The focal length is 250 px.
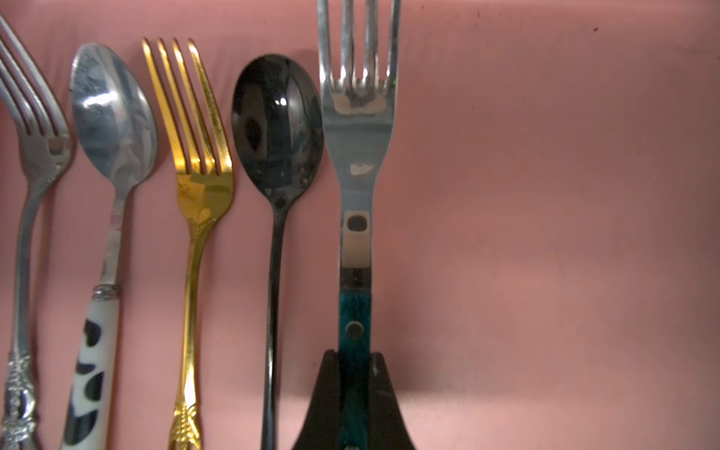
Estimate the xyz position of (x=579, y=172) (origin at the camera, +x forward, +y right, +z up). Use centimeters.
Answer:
(11.3, 10.1, 2.0)

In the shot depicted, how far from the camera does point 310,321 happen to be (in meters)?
0.114

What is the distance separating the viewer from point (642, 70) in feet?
0.375

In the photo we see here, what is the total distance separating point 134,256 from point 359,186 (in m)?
0.113

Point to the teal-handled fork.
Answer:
[357,156]

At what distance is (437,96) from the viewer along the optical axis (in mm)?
117

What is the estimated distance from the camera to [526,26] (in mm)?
117

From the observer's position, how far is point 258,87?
0.099 meters

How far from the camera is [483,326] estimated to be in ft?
0.366

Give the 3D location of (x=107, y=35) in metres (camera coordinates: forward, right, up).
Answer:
(0.125, -0.123, 0.086)

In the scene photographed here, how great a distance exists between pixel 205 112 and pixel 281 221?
0.056m

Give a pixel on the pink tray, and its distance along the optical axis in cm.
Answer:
[546,195], 11.3 cm

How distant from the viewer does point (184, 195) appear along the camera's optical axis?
116mm

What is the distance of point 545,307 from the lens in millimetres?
111

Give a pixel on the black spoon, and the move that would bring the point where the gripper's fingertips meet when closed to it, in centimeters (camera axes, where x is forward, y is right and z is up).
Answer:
(278, 124), offset (0.6, -3.1, 8.6)

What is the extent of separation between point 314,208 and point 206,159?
0.052 metres

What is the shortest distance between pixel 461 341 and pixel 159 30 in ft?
0.652
